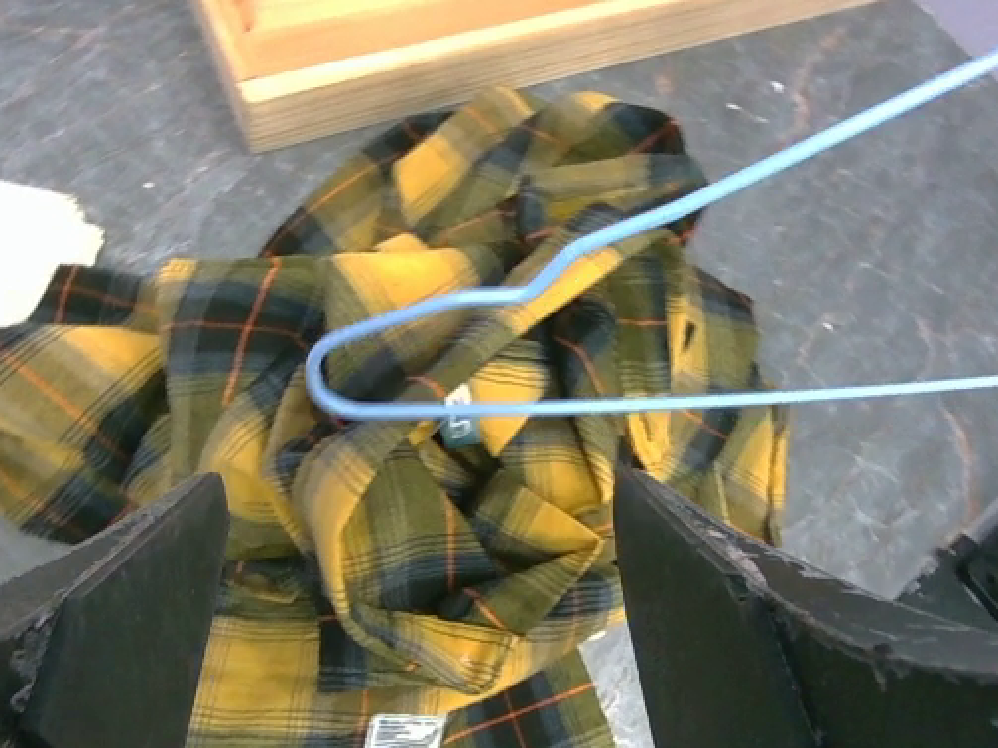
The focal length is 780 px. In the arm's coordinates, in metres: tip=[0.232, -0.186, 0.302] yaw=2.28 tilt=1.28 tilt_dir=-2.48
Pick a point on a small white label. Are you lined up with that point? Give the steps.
Small white label: at (401, 745)
Spot straight below the gripper: (364, 600)
Gap right in the image ≈ 0.024 m
Gap up in the image ≈ -0.055 m
Image right, in the arm's axes = (cos(yaw), sin(yaw)) = (cos(2.28), sin(2.28)) = (-0.651, 0.759)
Image up, in the arm's axes = (-sin(yaw), cos(yaw)) = (-0.759, -0.651)
Move = gap right · image right + gap up · image up = 0.024 · (-0.651, 0.759) + (-0.055) · (-0.759, -0.651) = (0.026, 0.054) m
New position = tip + move = (0.232, -0.186) + (0.026, 0.054) = (0.258, -0.132) m
Length of the move = √(0.026² + 0.054²) = 0.060 m
Lined up (within 0.02 m)? 0.060 ≥ 0.02, so no
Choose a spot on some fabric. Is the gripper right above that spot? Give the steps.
Fabric: at (419, 576)
Spot straight below the gripper: (364, 600)
Gap right in the image ≈ 0.025 m
Gap up in the image ≈ 0.013 m
Image right, in the arm's axes = (cos(yaw), sin(yaw)) = (cos(2.28), sin(2.28)) = (-0.651, 0.759)
Image up, in the arm's axes = (-sin(yaw), cos(yaw)) = (-0.759, -0.651)
Move = gap right · image right + gap up · image up = 0.025 · (-0.651, 0.759) + 0.013 · (-0.759, -0.651) = (-0.026, 0.011) m
New position = tip + move = (0.232, -0.186) + (-0.026, 0.011) = (0.206, -0.175) m
Length of the move = √((-0.026)² + 0.011²) = 0.028 m
Lined up (within 0.02 m)? 0.028 ≥ 0.02, so no
